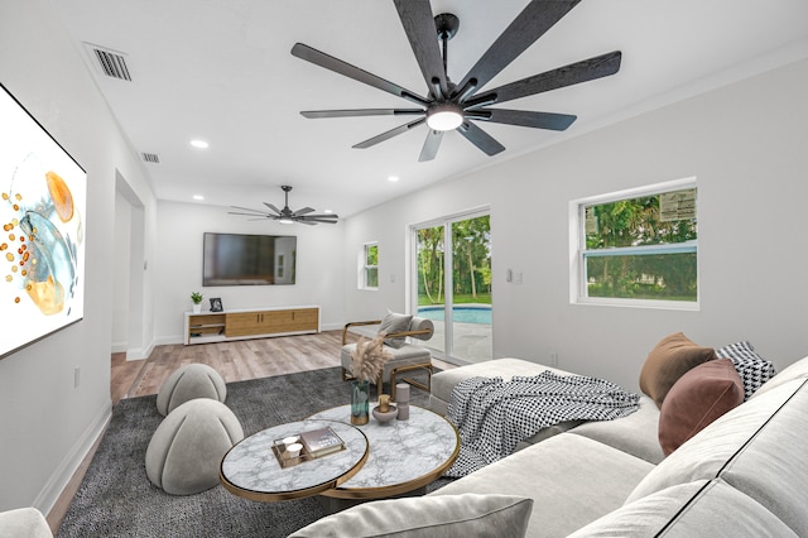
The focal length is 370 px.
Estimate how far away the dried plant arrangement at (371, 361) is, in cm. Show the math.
Edge pixels: (375, 336), (375, 383)
True size ≈ 27.7 cm
Apparent size = 383 − 336 = 47 px
Distance from the camera = focal length × true size / apparent size = 370 × 27.7 / 47 = 218.1 cm
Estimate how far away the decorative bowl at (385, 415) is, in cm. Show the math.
Edge pixels: (371, 413), (398, 413)
True size ≈ 15.3 cm
Apparent size = 398 − 371 = 27 px
Distance from the camera = focal length × true size / apparent size = 370 × 15.3 / 27 = 209.7 cm
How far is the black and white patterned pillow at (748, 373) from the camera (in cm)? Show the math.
Edge pixels: (720, 347), (750, 397)
True size ≈ 26.3 cm
Apparent size = √((750 − 720)² + (397 − 347)²) = 58 px
Distance from the camera = focal length × true size / apparent size = 370 × 26.3 / 58 = 167.8 cm
